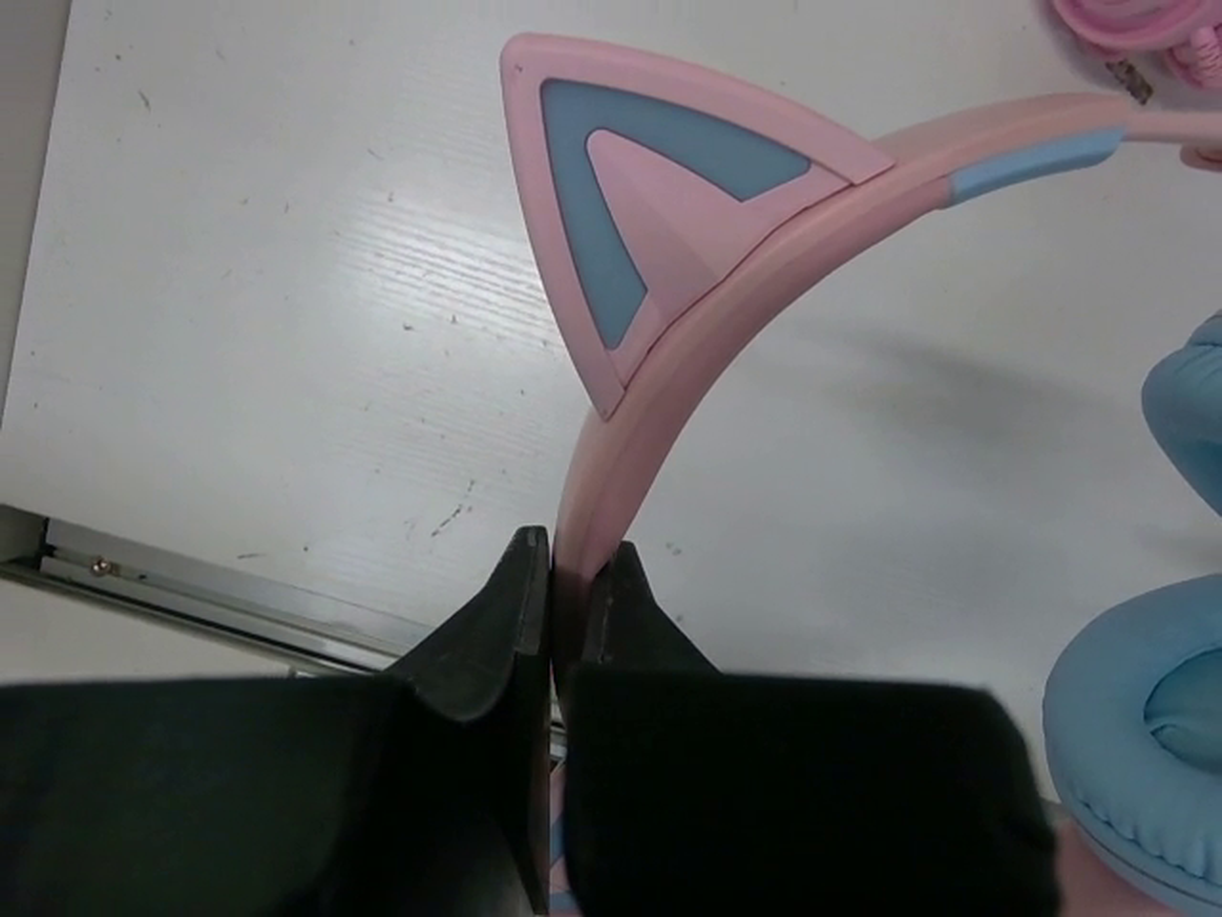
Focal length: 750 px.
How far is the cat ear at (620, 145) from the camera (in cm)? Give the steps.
True size ≈ 4.4 cm
Endpoints: (525, 37), (731, 270)
Apparent size = sqrt((731 - 525)^2 + (270 - 37)^2) = 311 px
Distance from the camera = focal length * true size / apparent size = 750 * 4.4 / 311 = 10.6 cm
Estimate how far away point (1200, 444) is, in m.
0.140
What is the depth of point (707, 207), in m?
0.110
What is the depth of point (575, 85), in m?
0.106
